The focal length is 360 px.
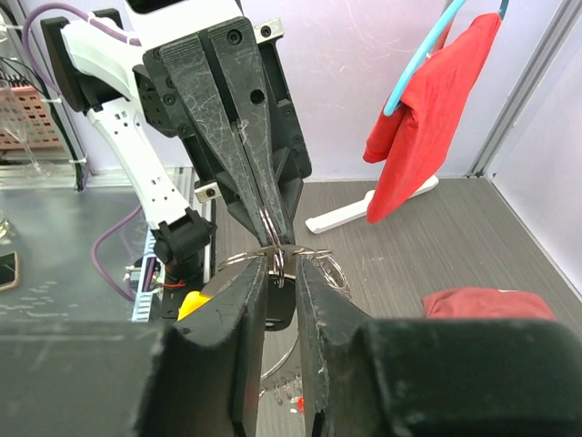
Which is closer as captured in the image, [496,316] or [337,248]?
[496,316]

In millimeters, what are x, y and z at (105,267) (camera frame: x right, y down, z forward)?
(-337, 84, 665)

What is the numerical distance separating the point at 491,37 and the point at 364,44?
9.19 inches

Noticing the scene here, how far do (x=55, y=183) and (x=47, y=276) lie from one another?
26.6cm

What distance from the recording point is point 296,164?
226mm

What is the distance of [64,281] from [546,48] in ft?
3.468

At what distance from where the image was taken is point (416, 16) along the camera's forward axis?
68.1 cm

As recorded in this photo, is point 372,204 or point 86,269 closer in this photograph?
point 372,204

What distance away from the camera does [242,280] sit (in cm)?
11.3

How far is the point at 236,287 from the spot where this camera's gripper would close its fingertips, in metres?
0.044

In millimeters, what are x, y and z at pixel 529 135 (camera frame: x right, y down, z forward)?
(564, -202, 818)

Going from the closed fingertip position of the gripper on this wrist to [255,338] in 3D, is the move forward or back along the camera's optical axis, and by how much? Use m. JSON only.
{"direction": "back", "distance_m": 0.056}

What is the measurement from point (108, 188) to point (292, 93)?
46.6cm

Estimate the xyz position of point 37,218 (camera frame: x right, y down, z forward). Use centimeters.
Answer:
(-51.7, -0.9, 73.6)

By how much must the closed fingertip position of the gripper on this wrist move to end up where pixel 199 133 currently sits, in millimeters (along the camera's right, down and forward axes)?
(-47, -68, 53)

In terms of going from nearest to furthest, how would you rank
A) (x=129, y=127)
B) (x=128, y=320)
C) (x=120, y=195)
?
(x=129, y=127) → (x=128, y=320) → (x=120, y=195)

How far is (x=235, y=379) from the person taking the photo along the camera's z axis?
0.059 meters

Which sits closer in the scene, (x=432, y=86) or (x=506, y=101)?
(x=432, y=86)

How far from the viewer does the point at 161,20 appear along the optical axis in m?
0.190

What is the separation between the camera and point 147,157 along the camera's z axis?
0.529 meters

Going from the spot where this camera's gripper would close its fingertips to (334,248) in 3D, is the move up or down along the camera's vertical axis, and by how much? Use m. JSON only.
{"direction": "down", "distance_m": 0.035}

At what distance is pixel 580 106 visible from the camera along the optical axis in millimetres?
696

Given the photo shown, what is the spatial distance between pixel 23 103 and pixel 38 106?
28 millimetres

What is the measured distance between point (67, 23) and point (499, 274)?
2.709 ft

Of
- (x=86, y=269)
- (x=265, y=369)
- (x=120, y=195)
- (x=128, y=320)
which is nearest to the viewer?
(x=265, y=369)

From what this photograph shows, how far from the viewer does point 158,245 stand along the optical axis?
0.566 metres

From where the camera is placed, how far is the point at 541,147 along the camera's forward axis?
30.91 inches
